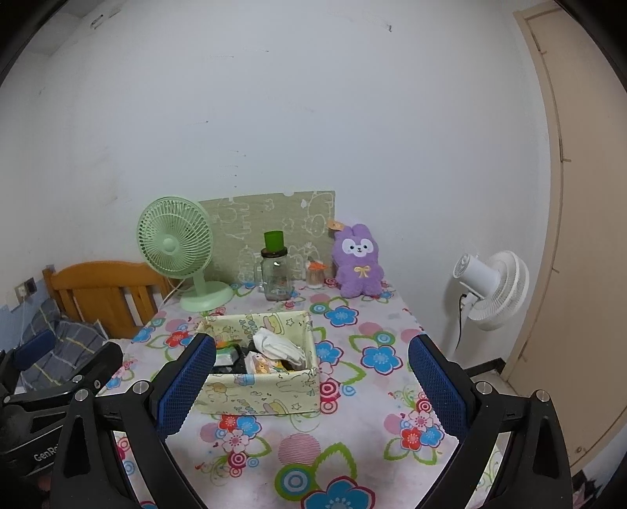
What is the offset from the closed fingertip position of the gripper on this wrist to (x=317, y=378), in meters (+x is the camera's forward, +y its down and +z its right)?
(0.161, 0.106, 0.006)

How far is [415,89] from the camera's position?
1.890 ft

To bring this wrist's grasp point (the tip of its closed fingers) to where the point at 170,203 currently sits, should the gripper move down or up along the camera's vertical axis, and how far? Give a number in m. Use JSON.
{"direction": "up", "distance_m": 0.184}

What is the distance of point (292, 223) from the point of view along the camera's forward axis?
72.8 cm

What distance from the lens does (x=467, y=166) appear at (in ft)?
2.217

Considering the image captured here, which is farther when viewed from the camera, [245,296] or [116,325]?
[116,325]

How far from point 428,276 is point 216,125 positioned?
88.2 cm

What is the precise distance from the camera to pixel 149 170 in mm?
625

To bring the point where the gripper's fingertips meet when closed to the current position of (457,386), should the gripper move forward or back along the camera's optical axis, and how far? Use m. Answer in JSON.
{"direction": "back", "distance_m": 0.065}

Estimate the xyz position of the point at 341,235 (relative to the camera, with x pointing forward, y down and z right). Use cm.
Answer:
(70.0, -9.7, 8.5)

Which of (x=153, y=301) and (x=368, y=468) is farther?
(x=153, y=301)

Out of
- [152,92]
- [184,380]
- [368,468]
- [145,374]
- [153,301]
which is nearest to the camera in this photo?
[184,380]

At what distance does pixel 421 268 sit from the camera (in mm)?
803

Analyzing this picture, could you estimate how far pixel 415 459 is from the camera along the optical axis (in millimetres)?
220

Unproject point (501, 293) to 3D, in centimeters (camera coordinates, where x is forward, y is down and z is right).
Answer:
(57.9, 7.7, 59.0)

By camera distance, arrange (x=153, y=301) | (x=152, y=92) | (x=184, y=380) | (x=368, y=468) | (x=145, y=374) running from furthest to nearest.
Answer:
(x=153, y=301) → (x=152, y=92) → (x=145, y=374) → (x=368, y=468) → (x=184, y=380)

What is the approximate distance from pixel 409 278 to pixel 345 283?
304 millimetres

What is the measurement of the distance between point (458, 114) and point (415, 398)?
34.50 inches

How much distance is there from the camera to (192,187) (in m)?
0.664

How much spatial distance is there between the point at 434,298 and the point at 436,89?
2.557 ft

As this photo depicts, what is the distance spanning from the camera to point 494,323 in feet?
1.929

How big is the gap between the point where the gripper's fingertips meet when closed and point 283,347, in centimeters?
23.3

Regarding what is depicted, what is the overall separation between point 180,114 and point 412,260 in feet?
3.041

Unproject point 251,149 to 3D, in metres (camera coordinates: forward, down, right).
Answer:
(0.639, -0.352, -0.178)

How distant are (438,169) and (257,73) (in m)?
0.660

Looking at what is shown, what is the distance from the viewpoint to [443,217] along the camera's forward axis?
740 mm

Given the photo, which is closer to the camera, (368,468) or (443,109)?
(368,468)
